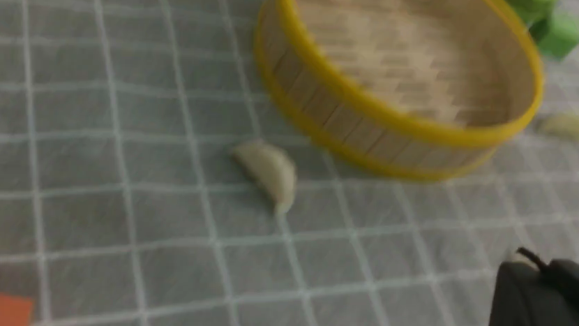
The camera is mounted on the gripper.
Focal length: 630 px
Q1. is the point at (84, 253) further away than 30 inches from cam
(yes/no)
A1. no

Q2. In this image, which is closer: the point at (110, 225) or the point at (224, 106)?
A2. the point at (110, 225)

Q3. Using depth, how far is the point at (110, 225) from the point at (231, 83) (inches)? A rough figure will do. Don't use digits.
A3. five inches

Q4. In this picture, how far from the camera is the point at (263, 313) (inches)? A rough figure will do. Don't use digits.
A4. fourteen inches

